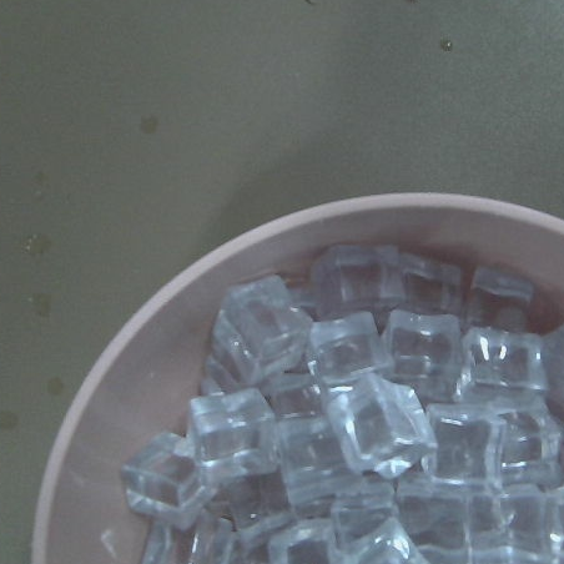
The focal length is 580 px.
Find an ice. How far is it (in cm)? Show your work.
Pixel: (378, 418)
Opposite edges: (359, 379), (401, 471)
Apparent size = √((401 - 359)² + (471 - 379)²) = 101 px
Real size ≈ 3.1 cm
Depth = focal length · real size / apparent size = 580 · 3.1 / 101 = 17.8 cm
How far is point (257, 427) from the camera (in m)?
0.18
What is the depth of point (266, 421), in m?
0.18
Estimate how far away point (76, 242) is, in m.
0.24
